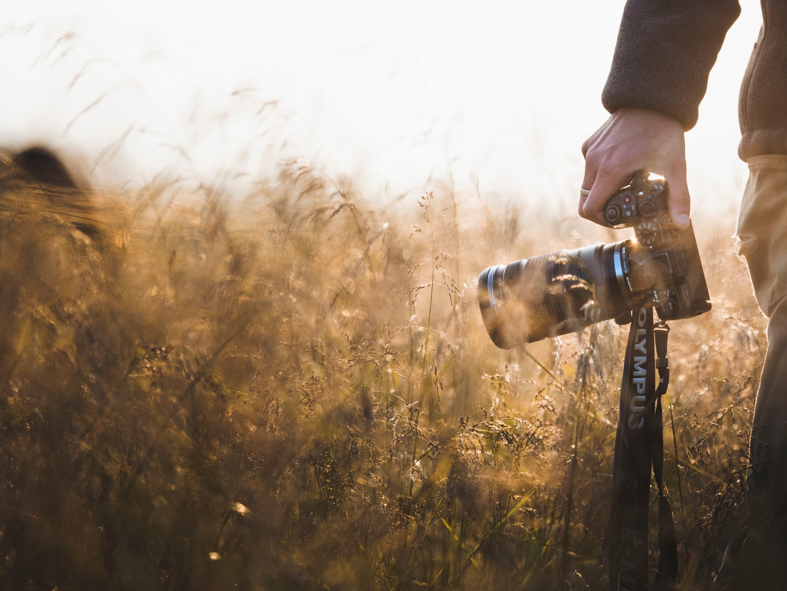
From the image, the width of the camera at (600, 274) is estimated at 10.8 cm.
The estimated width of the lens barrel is 7.7 cm.
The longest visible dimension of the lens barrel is 14.3 cm.
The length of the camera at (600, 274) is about 21.0 cm.
